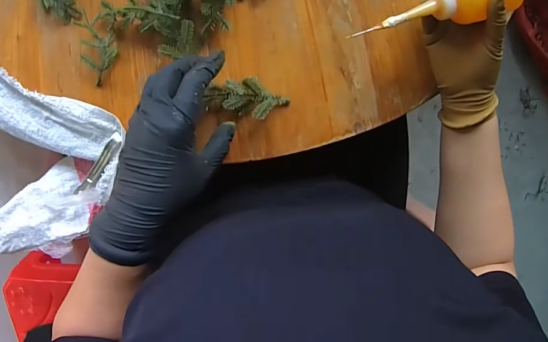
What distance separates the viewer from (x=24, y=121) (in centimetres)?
34.1

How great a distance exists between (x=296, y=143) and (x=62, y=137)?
9.84 inches

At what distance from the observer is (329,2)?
0.360 metres

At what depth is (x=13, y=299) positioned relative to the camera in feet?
2.042

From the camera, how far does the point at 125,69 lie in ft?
1.149

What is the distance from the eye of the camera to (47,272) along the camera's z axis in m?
0.651

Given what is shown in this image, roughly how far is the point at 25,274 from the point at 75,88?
21.02 inches

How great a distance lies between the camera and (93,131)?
1.150 feet

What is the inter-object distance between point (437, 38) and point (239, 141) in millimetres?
239

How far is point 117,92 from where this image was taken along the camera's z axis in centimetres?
35.2

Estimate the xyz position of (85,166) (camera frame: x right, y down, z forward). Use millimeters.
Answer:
(-212, -3, 381)

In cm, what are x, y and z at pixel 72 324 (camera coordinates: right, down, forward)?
(-19.6, 16.2, 31.2)

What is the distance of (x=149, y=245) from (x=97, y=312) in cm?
9.6

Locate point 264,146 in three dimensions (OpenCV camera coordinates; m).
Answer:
(-0.009, -0.024, 0.372)

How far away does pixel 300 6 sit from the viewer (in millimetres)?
358

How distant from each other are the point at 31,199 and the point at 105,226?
149 mm

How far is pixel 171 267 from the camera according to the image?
0.865 ft
